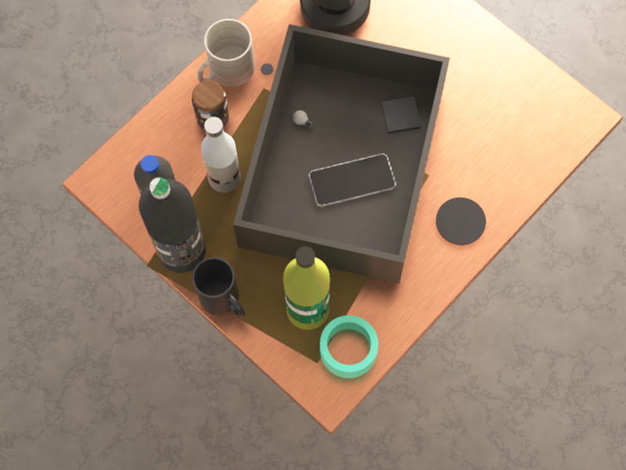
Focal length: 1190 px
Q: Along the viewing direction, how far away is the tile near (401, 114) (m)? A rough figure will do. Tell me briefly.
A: Close to 2.2 m.
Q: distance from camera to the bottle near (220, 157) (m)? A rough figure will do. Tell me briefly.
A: Depth: 2.1 m.
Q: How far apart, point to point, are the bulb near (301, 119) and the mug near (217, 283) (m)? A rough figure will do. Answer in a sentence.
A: It's about 0.3 m.
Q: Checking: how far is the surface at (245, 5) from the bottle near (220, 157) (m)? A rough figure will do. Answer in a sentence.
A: It's about 1.1 m.
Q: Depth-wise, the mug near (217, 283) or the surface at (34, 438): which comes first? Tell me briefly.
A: Should be the mug near (217, 283).
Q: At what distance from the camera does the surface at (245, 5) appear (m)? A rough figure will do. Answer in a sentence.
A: It's roughly 3.1 m from the lens.
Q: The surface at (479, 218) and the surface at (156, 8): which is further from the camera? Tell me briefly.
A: The surface at (156, 8).
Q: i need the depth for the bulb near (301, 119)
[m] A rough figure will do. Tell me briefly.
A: Depth: 2.2 m.
